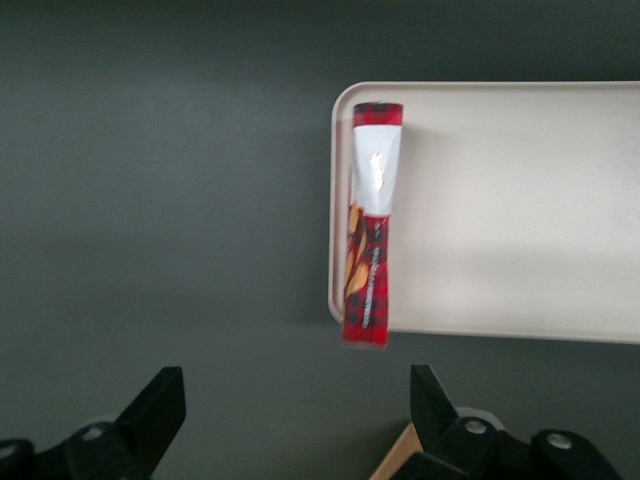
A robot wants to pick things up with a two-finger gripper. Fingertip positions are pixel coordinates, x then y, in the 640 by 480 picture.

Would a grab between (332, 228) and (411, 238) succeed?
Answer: Yes

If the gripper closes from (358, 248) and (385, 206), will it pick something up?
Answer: No

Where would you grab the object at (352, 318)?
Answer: [[344, 225], [399, 229]]

